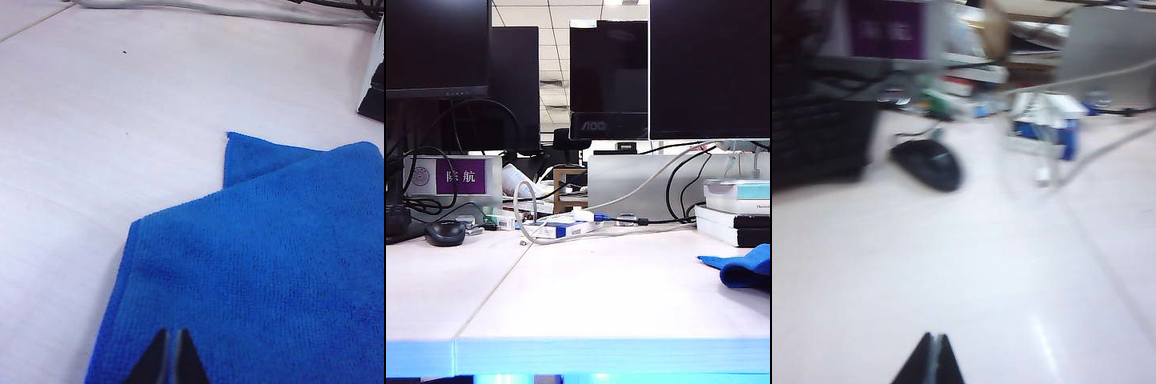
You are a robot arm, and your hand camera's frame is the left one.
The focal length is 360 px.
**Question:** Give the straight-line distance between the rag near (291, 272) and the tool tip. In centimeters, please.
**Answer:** 10.7

